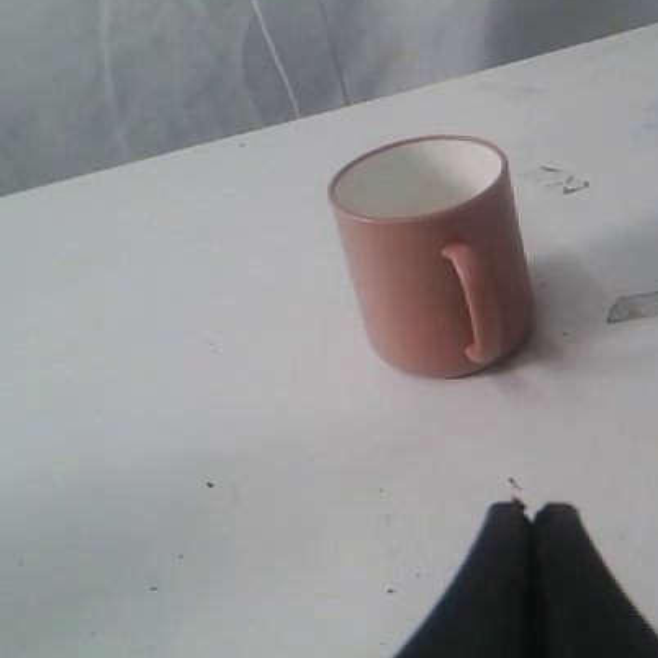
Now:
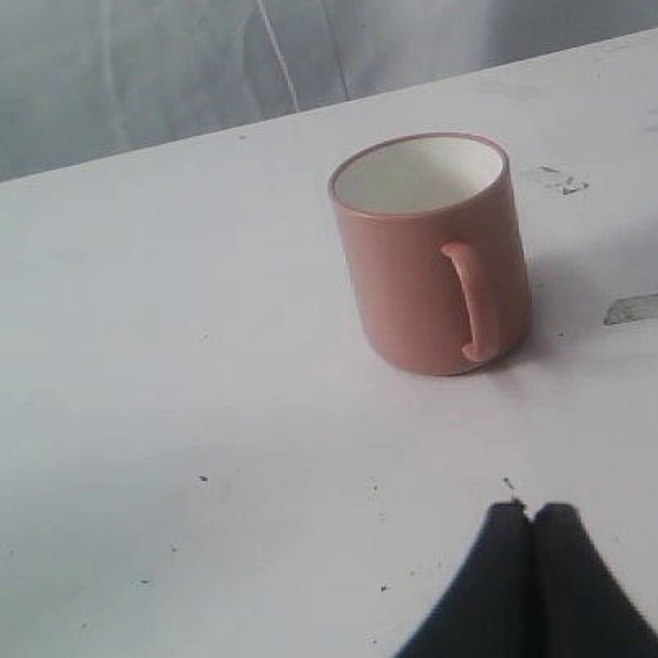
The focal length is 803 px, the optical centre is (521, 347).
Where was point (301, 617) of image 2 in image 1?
[310, 622]
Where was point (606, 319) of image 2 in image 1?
[609, 318]
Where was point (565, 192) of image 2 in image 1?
[565, 191]
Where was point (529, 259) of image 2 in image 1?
[530, 259]
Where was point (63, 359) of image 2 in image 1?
[69, 370]
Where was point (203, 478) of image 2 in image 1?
[209, 485]
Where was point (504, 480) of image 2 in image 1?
[510, 480]
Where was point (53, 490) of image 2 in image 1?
[62, 500]
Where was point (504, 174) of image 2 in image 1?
[504, 175]
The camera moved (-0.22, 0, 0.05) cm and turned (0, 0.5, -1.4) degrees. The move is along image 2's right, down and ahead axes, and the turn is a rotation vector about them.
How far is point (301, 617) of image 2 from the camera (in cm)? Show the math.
Match in image 1: (310, 622)
Lens distortion: small
Corrected for the turn = (310, 622) rotated by (0, -0.5, 1.4) degrees = (296, 617)
Parallax in x = 296 - 301 = -5 px, too small to triangulate
Depth ≈ 28.0 cm
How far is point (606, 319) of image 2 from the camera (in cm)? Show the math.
Match in image 1: (609, 318)
Lens distortion: small
Corrected for the turn = (609, 318) rotated by (0, -0.5, 1.4) degrees = (603, 320)
Parallax in x = 603 - 606 = -3 px, too small to triangulate
Depth ≈ 40.6 cm
